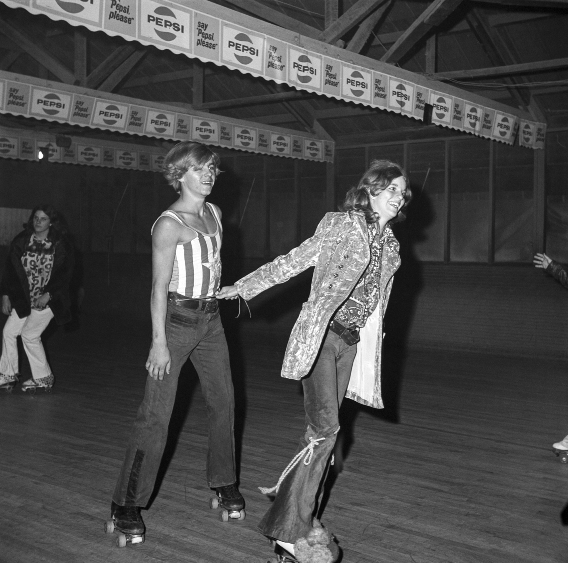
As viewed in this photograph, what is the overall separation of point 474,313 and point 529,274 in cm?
100

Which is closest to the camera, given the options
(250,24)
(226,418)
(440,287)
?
(226,418)

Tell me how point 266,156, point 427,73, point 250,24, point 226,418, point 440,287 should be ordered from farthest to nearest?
point 266,156 → point 440,287 → point 427,73 → point 250,24 → point 226,418

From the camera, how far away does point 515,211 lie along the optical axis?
10.7 metres

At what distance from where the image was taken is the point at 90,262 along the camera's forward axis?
1583cm

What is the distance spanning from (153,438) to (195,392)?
3.90 meters

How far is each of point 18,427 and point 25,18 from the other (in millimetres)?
7555

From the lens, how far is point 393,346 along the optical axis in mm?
10844

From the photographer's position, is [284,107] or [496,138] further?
[284,107]

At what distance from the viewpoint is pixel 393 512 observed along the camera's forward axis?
3.75 metres

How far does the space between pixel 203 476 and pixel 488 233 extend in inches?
307

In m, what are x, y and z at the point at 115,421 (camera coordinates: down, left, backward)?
(1.17, 1.41, -5.82)

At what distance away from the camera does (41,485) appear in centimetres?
409

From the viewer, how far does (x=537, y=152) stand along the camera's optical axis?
10.4 meters

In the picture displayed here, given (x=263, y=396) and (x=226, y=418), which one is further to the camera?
(x=263, y=396)

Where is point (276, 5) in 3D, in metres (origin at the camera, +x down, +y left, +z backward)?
(-3.63, 0.10, -9.16)

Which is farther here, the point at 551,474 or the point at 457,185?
the point at 457,185

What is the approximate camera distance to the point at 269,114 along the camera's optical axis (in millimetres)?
12766

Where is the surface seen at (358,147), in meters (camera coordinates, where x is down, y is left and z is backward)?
(-2.34, -1.31, -12.20)

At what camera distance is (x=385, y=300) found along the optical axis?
3217mm

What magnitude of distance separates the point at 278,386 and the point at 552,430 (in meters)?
2.90

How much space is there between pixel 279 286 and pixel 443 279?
2.97 m

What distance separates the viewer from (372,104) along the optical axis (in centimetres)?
750
